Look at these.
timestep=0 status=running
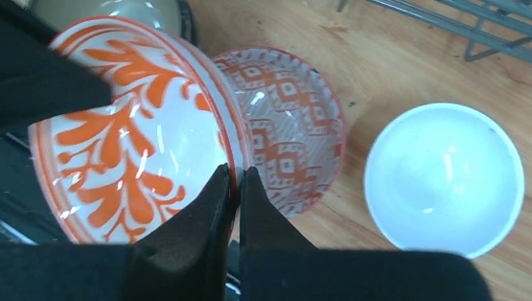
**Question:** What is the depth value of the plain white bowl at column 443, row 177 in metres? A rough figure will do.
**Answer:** I'd say 0.34 m.

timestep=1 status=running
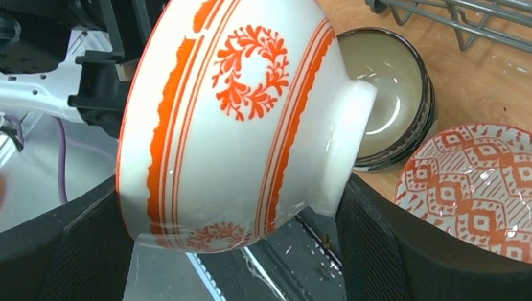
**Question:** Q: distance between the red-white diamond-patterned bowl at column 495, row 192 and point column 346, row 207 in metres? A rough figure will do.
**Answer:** I'd say 0.24 m.

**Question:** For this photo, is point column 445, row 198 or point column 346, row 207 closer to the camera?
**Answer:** Point column 346, row 207 is the nearer one.

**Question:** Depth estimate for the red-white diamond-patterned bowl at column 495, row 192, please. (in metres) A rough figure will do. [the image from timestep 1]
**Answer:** Approximately 0.31 m.

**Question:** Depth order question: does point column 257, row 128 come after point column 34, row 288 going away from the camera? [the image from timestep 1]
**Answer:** Yes.

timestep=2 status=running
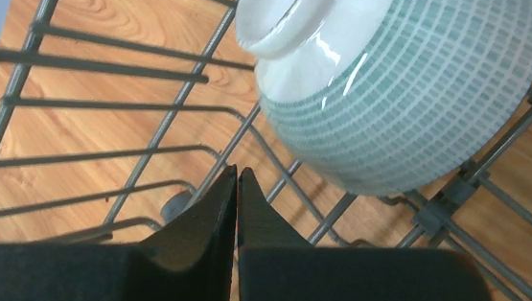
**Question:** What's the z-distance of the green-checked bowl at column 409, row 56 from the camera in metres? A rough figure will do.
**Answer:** I'd say 0.11 m.

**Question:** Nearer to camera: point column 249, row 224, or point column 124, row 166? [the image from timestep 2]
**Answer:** It's point column 249, row 224.

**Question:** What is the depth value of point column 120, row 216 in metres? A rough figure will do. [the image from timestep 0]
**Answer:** About 0.20 m.

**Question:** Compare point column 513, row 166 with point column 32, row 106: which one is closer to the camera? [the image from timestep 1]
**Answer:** Closer: point column 513, row 166

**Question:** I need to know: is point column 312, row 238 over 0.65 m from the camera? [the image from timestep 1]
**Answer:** No.

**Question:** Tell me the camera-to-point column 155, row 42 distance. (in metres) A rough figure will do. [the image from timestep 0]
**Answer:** Close to 0.16 m.

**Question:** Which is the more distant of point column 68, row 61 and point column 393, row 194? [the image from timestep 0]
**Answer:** Point column 393, row 194 is farther.

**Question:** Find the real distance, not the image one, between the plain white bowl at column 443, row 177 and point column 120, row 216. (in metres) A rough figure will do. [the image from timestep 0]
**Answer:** I'd say 0.26 m.

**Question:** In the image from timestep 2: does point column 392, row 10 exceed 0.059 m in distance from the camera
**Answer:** Yes.

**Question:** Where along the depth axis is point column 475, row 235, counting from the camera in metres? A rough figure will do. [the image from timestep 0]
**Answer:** Around 0.32 m.

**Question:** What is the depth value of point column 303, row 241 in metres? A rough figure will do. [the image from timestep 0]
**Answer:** The depth is 0.09 m.

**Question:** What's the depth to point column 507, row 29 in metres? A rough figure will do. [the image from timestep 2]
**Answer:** About 0.11 m from the camera.

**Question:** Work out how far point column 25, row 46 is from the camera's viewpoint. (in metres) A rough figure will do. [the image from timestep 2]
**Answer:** Roughly 0.13 m.

